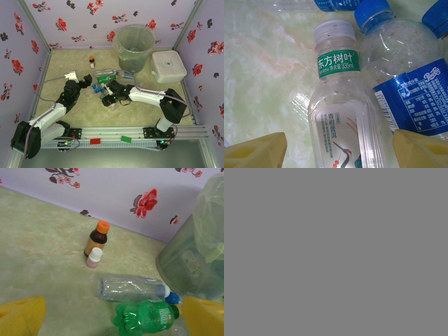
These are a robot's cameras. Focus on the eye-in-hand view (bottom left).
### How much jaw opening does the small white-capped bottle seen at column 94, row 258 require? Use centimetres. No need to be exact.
3 centimetres.

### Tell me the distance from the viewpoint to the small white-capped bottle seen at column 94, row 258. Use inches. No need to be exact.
12 inches.

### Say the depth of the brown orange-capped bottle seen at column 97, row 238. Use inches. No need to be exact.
12 inches.

